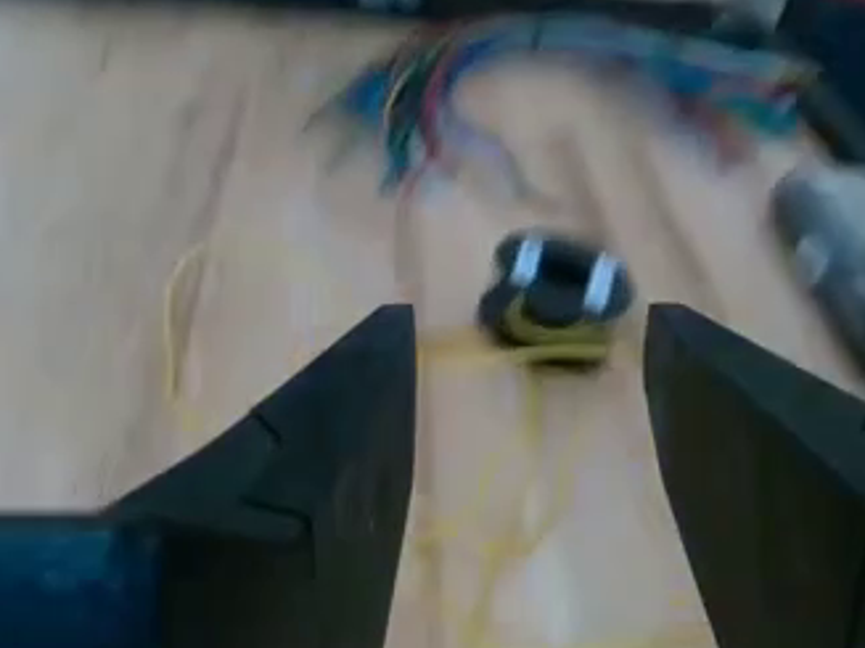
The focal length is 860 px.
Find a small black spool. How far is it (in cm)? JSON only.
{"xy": [567, 284], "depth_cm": 39.5}
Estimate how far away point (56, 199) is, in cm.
43.3
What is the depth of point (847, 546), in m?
0.062
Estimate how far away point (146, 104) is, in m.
0.512
